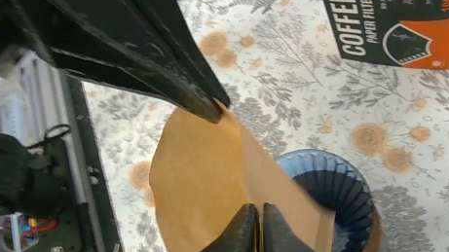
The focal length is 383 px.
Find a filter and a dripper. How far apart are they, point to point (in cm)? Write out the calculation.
Filter: at (200, 180), depth ≈ 18.0 cm
Dripper: at (340, 200), depth ≈ 30.1 cm
Gap across the image ≈ 9.4 cm
Depth gap = 30.1 - 18.0 = 12.1 cm
Straight-line distance = √(gap across the image² + depth gap²) = √(9.4² + 12.1²) = 15.3 cm
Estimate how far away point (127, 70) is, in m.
0.167
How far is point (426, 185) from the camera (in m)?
0.399
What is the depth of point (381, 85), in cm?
45.6
